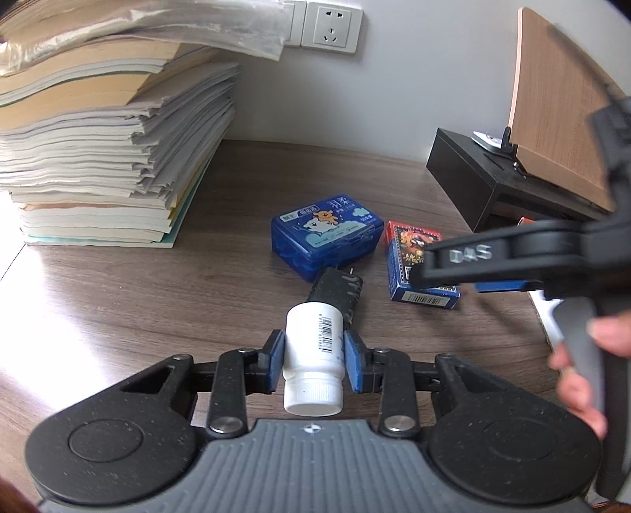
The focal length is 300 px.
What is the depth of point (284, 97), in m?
0.416
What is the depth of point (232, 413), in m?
0.065
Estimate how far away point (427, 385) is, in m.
0.092
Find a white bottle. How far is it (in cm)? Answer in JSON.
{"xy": [314, 369], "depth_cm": 12.8}
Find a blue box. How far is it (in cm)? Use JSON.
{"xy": [331, 232], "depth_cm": 23.9}
